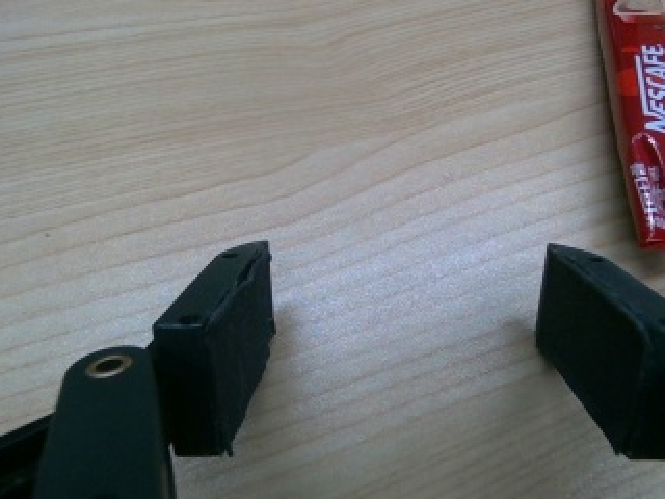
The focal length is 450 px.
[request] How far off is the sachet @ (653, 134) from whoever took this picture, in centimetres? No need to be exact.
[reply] Approximately 11 cm.
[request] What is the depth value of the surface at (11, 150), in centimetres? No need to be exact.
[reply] Approximately 14 cm.
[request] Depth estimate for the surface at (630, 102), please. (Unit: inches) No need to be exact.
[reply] Approximately 5 in.
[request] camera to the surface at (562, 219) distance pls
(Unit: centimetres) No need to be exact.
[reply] Approximately 12 cm.
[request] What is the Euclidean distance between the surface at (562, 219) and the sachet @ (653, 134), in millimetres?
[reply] Approximately 31 mm.
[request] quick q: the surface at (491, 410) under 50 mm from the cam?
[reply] No.
